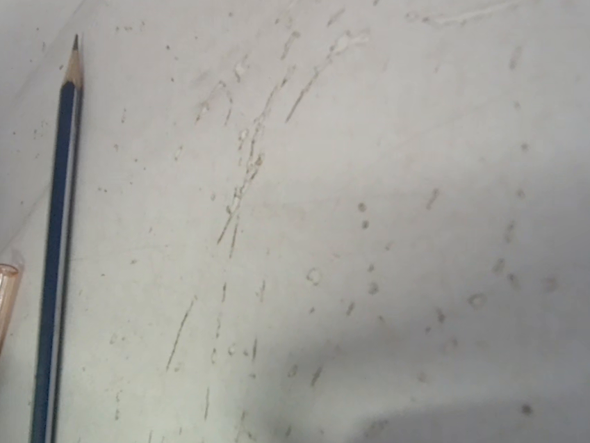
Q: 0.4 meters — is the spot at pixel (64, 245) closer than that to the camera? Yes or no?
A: yes
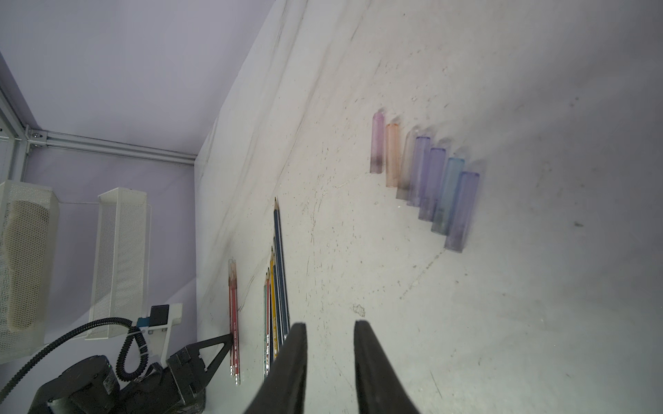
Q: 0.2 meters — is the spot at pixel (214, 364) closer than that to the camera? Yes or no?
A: no
